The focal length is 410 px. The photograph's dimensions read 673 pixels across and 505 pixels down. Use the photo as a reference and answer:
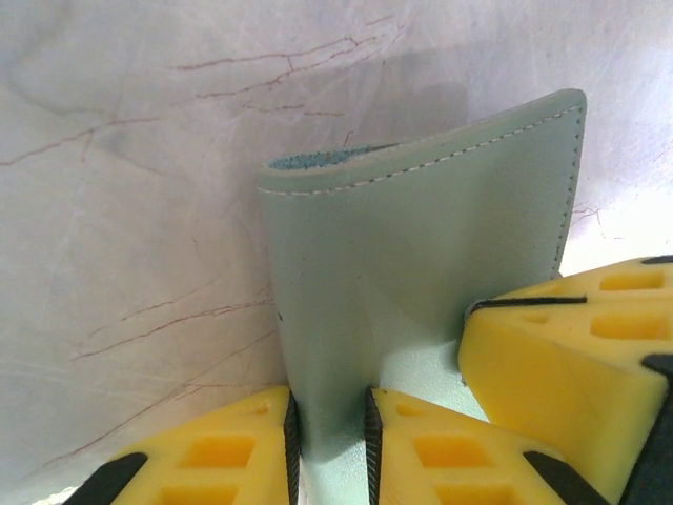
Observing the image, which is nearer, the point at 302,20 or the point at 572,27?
the point at 302,20

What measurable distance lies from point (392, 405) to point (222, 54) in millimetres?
68

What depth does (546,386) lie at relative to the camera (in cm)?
6.5

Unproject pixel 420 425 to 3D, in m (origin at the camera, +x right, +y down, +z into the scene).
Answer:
(0.015, 0.029, 0.070)

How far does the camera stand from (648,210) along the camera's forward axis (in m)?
0.154

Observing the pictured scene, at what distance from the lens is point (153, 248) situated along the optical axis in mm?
67

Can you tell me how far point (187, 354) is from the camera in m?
0.078

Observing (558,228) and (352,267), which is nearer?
(352,267)

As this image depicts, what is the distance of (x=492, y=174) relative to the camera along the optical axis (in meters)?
0.079

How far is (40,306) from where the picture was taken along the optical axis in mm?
62

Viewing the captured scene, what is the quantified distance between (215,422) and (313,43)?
0.219 feet

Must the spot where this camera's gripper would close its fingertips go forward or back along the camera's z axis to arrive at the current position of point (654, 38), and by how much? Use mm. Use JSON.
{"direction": "forward", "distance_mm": 23}

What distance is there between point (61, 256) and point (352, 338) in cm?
5.0

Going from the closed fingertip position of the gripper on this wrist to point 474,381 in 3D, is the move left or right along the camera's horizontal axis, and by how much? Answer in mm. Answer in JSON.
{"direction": "right", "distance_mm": 29}

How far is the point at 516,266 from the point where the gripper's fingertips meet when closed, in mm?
53

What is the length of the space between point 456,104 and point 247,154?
0.048 metres

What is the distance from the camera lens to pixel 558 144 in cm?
8.5

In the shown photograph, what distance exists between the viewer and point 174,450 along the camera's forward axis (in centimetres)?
6.3

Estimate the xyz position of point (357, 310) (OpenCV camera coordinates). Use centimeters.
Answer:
(0.5, 1.1, 7.7)

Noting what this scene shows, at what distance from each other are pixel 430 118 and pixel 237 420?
2.77 inches

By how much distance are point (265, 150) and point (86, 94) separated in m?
0.027

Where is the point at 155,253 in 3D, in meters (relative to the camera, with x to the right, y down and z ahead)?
(-0.029, 0.000, 0.068)

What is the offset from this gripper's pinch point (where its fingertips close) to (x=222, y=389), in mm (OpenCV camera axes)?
(-23, -7, -8)

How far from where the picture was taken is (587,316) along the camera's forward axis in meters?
0.070
